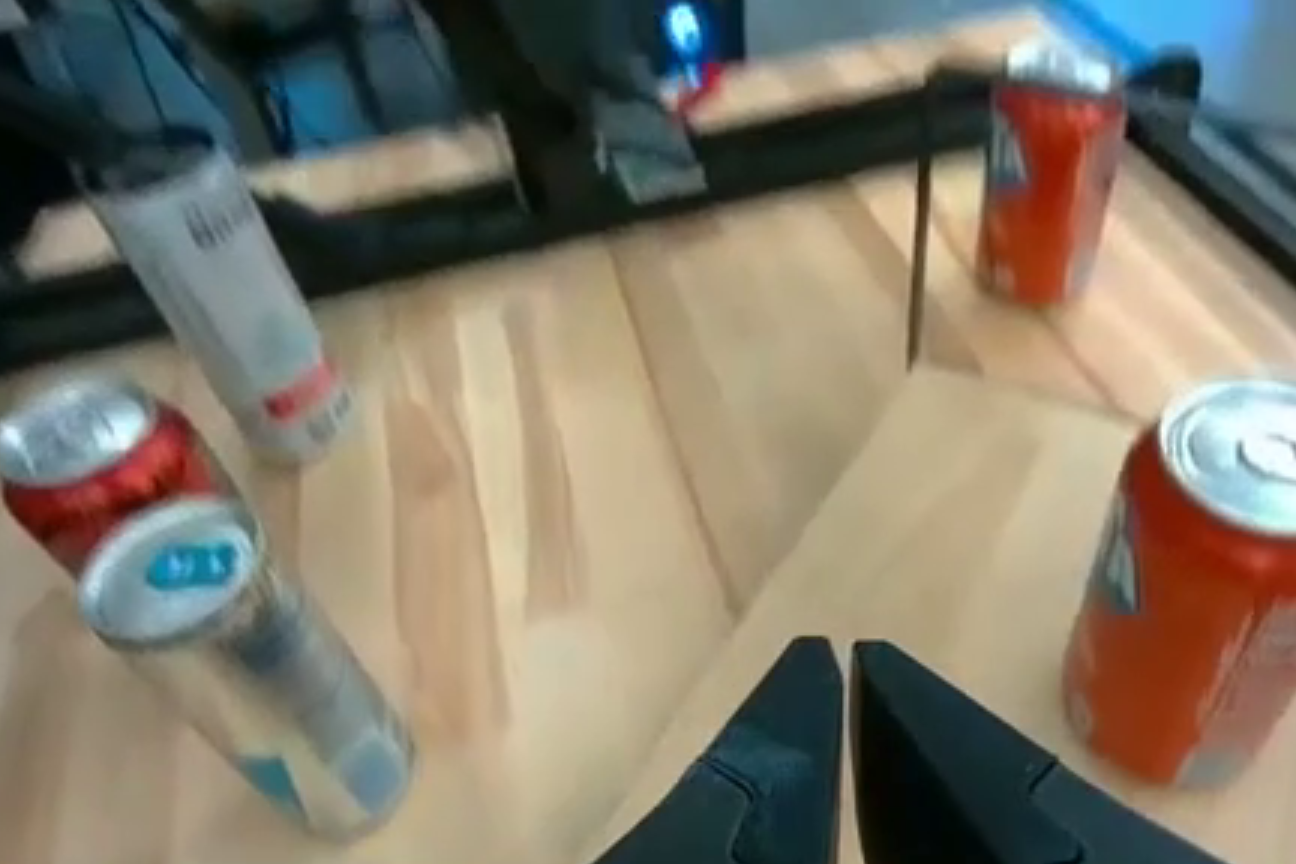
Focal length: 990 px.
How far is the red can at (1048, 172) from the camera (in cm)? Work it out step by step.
Actual size ≈ 6.0 cm
Opposite edges: (987, 167), (1110, 179)
Apparent size = sqrt((1110 - 987)^2 + (179 - 167)^2) = 124 px
Depth = focal length * actual size / apparent size = 990 * 6.0 / 124 = 47.9 cm
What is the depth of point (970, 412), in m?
0.429
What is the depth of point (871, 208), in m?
0.620
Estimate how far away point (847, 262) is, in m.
0.585
